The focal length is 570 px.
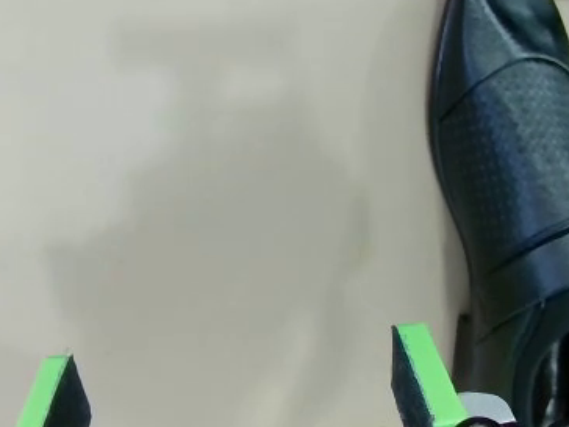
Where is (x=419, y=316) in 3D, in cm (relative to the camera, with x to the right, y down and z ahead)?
(7.6, 5.7, 30.7)

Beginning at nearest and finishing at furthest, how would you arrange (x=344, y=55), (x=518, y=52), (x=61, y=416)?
(x=61, y=416) → (x=518, y=52) → (x=344, y=55)

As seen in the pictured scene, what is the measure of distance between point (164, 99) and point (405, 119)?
0.392 feet

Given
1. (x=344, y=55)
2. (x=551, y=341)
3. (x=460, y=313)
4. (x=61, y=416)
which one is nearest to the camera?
(x=61, y=416)

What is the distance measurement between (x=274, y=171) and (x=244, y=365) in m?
0.104

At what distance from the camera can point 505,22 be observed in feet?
0.796

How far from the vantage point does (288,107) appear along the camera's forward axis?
266mm

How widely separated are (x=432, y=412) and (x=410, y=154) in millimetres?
197

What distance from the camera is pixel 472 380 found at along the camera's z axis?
28.2cm

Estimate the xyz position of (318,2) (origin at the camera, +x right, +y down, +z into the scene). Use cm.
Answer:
(1.7, -10.0, 25.8)

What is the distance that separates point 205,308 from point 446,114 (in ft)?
0.499

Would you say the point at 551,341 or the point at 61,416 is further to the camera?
the point at 551,341

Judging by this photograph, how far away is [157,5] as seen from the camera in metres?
0.243

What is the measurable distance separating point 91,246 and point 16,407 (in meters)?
0.105

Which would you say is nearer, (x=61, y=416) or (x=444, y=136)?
(x=61, y=416)

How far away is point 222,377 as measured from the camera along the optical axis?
11.47 inches

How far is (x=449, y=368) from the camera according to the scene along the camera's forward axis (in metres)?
0.318

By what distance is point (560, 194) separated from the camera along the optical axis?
23.1 cm

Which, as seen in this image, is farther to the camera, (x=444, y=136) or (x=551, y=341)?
(x=444, y=136)

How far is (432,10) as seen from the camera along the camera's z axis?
10.62 inches

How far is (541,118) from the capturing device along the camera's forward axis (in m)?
0.238

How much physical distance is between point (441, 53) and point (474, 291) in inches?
4.64

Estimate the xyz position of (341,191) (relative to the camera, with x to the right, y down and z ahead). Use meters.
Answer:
(0.029, -0.011, 0.281)
